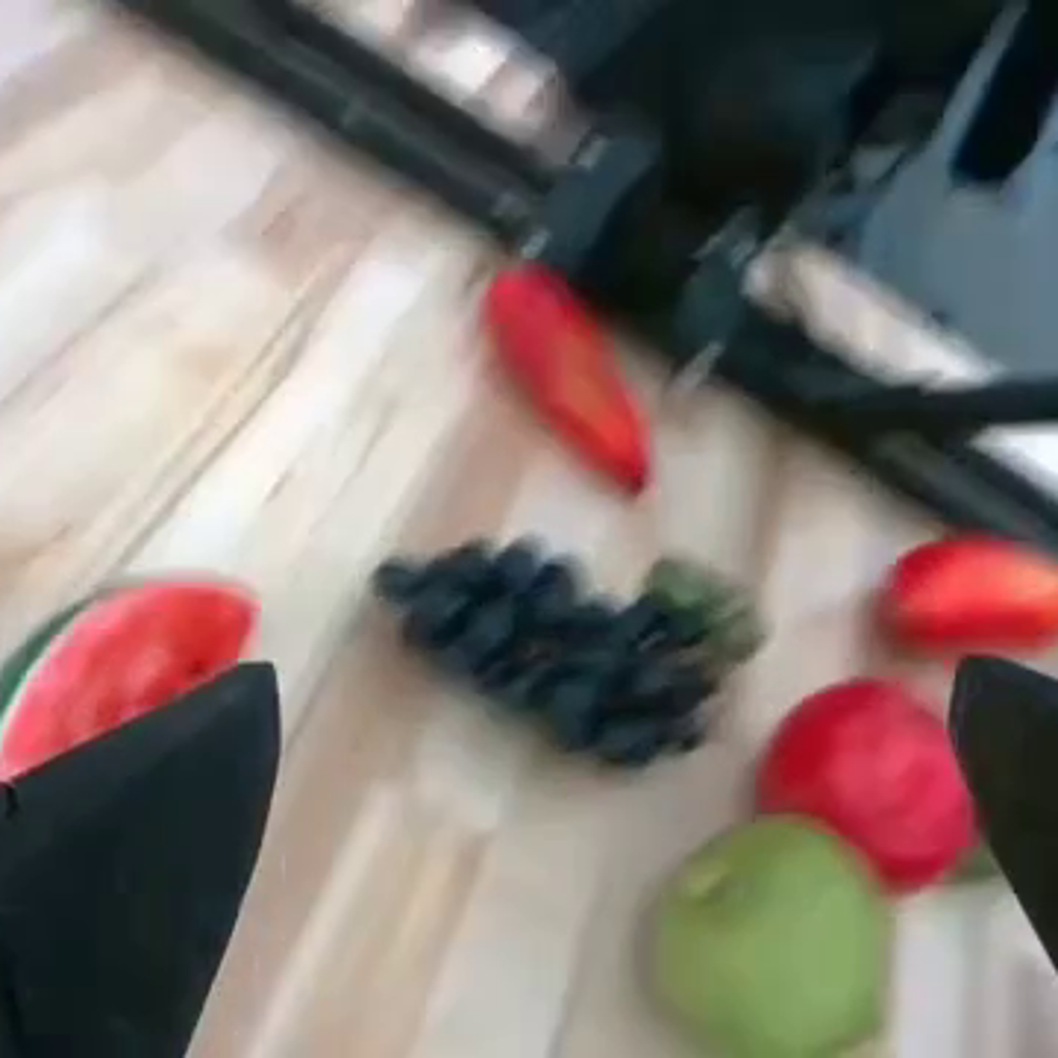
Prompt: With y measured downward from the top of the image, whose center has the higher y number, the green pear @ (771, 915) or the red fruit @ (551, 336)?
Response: The green pear

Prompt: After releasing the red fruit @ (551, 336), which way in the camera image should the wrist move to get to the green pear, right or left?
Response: Right

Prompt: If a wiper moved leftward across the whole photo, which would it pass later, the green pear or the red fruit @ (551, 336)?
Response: The red fruit

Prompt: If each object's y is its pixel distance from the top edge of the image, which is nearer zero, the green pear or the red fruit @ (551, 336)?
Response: The red fruit

